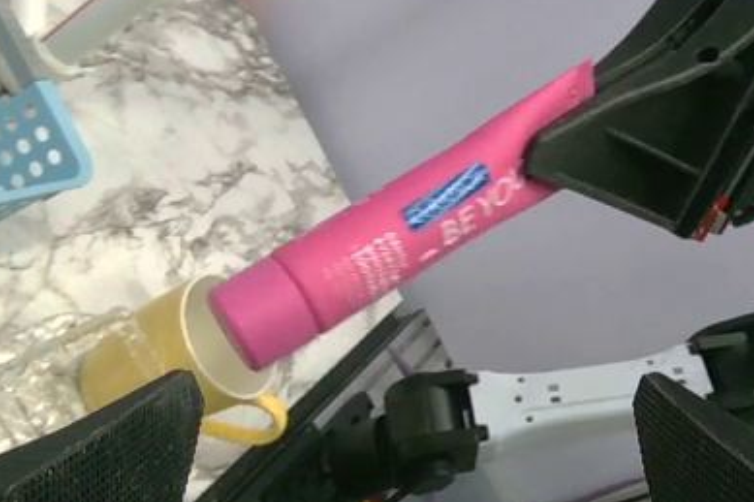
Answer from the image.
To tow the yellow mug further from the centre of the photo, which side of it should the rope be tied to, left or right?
Left
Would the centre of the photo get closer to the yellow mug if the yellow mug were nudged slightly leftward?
No
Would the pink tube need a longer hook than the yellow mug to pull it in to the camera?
No
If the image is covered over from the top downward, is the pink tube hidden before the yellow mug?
Yes
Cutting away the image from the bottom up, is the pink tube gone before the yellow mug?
No
